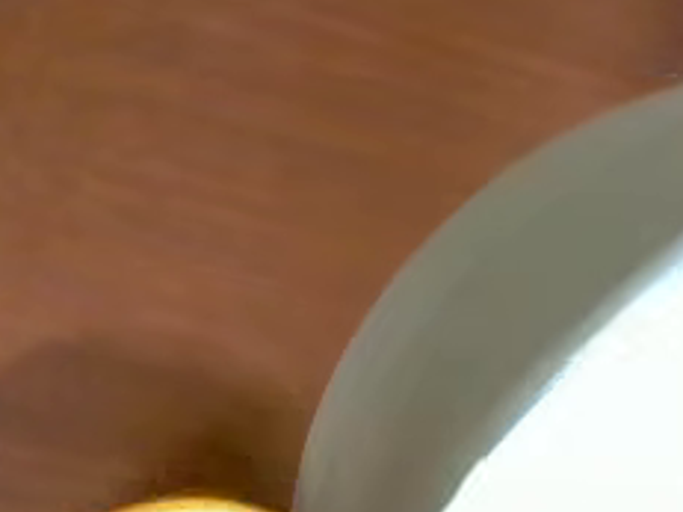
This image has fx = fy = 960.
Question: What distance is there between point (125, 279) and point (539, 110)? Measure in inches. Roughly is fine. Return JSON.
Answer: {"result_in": 6}

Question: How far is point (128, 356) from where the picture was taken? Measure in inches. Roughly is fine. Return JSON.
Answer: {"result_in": 12}

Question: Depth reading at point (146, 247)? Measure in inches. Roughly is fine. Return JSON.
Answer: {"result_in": 12}

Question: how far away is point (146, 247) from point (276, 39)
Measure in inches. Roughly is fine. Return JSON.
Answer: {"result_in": 3}

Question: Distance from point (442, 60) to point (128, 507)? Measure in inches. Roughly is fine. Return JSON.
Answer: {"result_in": 7}

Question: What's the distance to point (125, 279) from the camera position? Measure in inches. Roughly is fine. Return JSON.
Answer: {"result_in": 12}

